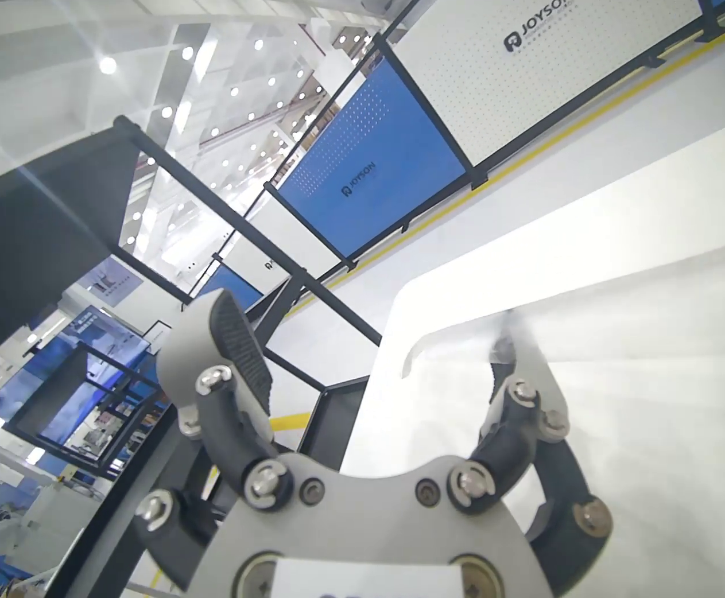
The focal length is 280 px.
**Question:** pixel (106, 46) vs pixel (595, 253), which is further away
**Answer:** Pixel (106, 46).

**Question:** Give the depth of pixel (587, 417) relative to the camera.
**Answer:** 0.5 feet.

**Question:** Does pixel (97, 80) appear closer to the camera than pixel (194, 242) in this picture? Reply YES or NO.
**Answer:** YES.

